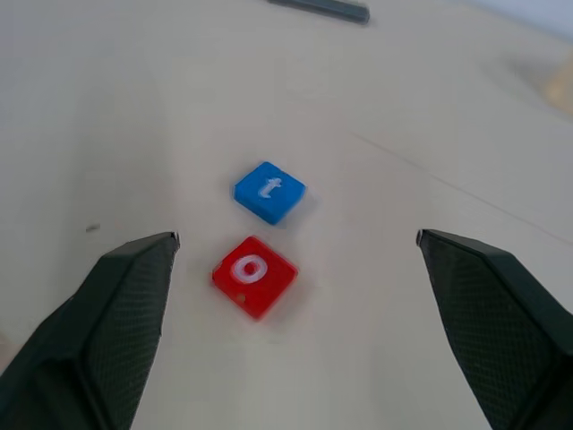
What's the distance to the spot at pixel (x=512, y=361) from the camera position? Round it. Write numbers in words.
Six centimetres
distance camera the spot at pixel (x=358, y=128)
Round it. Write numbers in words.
Twenty-eight centimetres
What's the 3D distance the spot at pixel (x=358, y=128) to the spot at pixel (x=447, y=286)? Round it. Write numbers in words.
Twenty-one centimetres
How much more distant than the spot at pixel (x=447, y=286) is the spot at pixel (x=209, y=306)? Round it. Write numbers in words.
Eight centimetres
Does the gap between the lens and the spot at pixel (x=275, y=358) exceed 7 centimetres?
Yes
